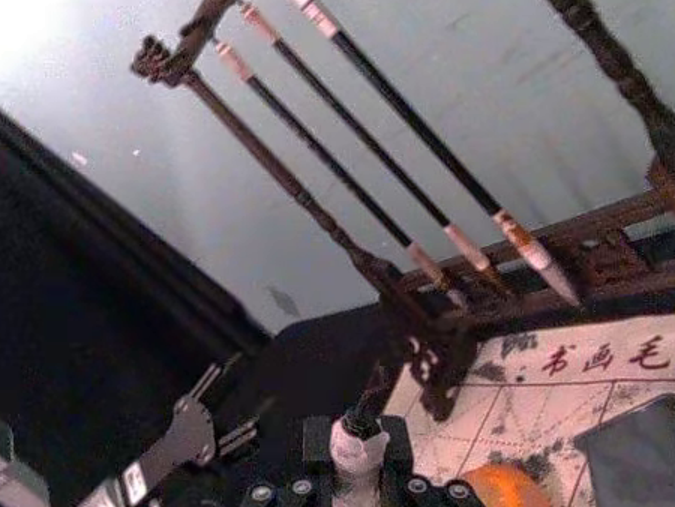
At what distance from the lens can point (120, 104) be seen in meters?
0.762

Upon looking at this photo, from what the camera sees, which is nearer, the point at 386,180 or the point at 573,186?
the point at 573,186

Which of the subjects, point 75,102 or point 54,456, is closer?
point 75,102

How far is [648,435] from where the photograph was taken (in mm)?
246

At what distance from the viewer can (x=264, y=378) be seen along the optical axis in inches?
36.13

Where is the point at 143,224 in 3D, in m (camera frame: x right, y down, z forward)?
(-0.343, -0.052, 1.036)

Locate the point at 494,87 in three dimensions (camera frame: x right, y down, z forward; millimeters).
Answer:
(116, -123, 438)

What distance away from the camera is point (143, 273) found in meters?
1.030

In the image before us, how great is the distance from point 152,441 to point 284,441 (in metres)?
0.394

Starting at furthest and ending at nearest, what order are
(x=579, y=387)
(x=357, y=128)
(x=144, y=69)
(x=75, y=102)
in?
1. (x=75, y=102)
2. (x=144, y=69)
3. (x=579, y=387)
4. (x=357, y=128)

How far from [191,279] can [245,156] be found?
0.419m

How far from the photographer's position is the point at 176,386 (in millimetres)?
1023

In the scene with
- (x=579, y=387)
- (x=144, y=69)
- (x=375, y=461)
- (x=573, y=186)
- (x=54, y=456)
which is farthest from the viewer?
(x=54, y=456)

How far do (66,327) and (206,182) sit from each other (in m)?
0.390

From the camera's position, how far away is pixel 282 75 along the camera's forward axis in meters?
0.547

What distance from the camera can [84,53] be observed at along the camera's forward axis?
715 millimetres

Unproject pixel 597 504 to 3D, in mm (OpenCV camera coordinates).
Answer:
(107, 104, 245)

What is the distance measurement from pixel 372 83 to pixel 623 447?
8.36 inches

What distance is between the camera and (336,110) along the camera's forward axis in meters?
0.351

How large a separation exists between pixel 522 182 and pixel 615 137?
90 millimetres

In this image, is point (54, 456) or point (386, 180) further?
point (54, 456)

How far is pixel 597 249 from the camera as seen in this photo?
13.20 inches

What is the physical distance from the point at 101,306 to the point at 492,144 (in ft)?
2.501
